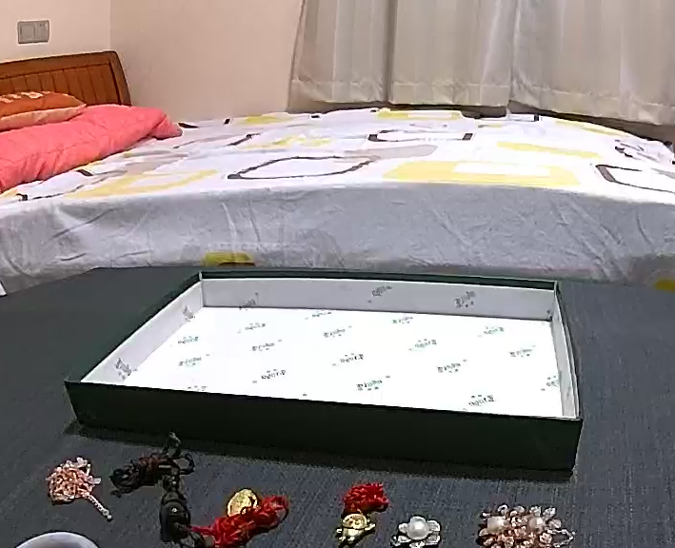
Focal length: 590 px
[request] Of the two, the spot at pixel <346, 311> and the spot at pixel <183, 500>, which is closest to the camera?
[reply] The spot at pixel <183, 500>.
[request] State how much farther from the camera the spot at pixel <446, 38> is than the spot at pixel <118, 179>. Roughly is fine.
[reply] 85 cm.
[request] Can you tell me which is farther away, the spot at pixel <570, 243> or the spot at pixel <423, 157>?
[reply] The spot at pixel <423, 157>.
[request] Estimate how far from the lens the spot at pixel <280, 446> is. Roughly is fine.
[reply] 33 cm.
